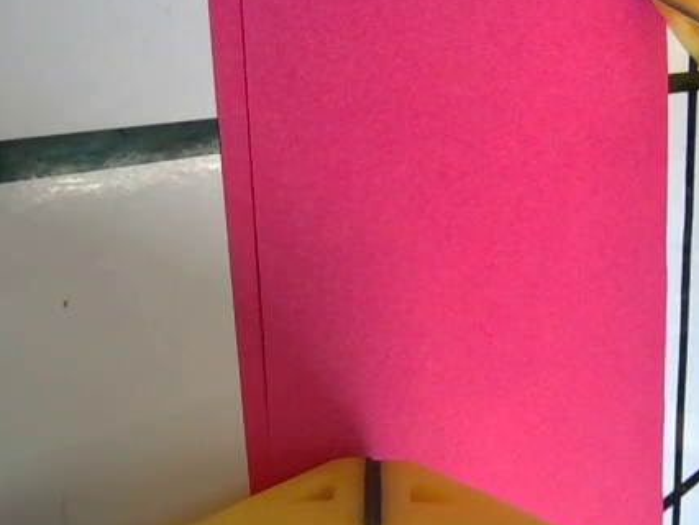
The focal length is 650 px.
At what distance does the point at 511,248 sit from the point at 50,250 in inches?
2.79

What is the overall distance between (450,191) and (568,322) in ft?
0.136

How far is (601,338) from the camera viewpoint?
0.128 metres

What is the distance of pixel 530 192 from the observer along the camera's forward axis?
109 mm

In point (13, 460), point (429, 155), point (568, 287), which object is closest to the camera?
point (13, 460)

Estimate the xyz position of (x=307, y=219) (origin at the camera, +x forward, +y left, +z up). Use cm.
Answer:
(8.3, 0.5, 0.6)

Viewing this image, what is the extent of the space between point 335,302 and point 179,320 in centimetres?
2.2

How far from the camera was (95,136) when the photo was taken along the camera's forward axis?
2.63 inches

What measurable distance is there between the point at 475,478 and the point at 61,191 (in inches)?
3.21

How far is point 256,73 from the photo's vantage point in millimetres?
76

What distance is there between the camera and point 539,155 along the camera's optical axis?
0.108 m

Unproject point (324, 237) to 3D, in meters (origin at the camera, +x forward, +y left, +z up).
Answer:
(0.085, 0.003, 0.003)

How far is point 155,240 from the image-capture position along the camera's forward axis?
72 mm

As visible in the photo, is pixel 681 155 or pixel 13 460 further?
pixel 681 155

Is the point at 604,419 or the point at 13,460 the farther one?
the point at 604,419

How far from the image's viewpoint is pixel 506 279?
4.26 inches

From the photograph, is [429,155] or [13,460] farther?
[429,155]

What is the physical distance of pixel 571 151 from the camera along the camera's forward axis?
0.113 m

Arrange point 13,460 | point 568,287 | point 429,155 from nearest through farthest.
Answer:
point 13,460 → point 429,155 → point 568,287

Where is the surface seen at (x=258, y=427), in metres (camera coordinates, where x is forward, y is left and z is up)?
(0.084, 0.012, -0.021)

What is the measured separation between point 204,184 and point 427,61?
0.123ft

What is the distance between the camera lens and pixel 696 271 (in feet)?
0.488

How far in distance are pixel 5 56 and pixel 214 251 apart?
0.029 metres
